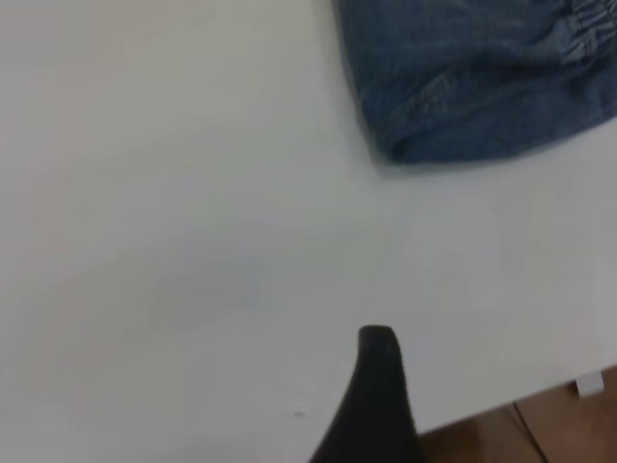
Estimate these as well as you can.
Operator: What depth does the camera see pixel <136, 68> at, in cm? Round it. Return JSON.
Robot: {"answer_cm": 50}
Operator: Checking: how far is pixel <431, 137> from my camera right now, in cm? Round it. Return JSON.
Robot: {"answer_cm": 48}
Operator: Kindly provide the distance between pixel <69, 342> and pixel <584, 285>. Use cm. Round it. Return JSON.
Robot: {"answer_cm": 39}
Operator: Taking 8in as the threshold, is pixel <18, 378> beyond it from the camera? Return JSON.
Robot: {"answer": true}
